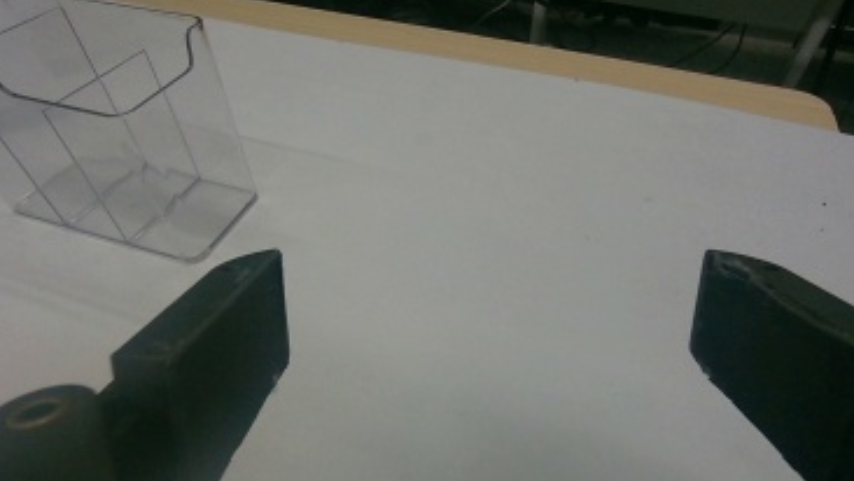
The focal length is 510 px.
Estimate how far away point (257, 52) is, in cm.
41.3
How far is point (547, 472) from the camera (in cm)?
18.5
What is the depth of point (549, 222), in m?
0.275
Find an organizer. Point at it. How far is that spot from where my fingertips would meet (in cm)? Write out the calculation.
Where the fingertips would meet: at (482, 274), depth ~ 11.2 cm
Organizer: at (99, 129), depth ~ 20.0 cm
Ahead = object depth - fingertip depth = 20.0 - 11.2 = 8.8 cm
Right of the fingertips ~ -14.5 cm
Down from the fingertips ~ -5.2 cm
Distance = sqrt(ahead**2 + right**2 + down**2) = sqrt(8.8**2 + (-14.5)**2 + (-5.2)**2) = 17.7 cm
